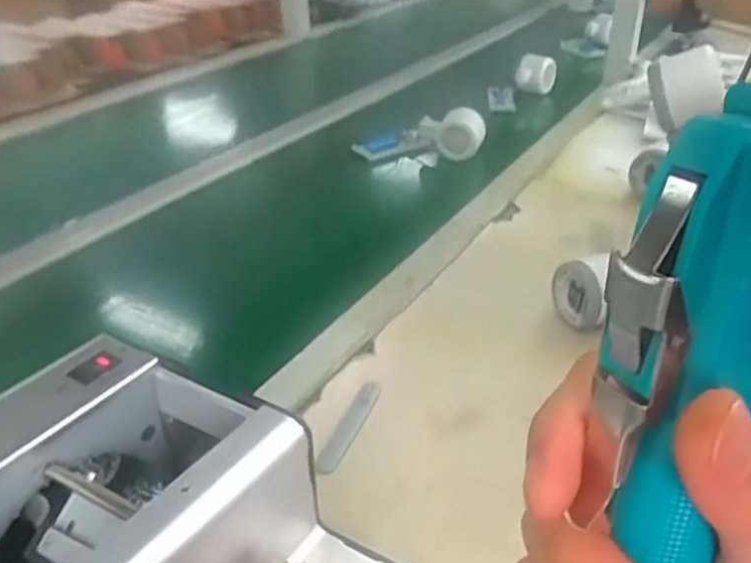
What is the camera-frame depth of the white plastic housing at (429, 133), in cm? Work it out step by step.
Opposite edges: (355, 153), (485, 121)
True size across the line of sight ≈ 18.1 cm
Size in pixels = sqrt((485 - 355)^2 + (153 - 121)^2) = 134 px
Focal length ≈ 700 px
Depth = focal length * true size / size in pixels = 700 * 18.1 / 134 = 94.6 cm
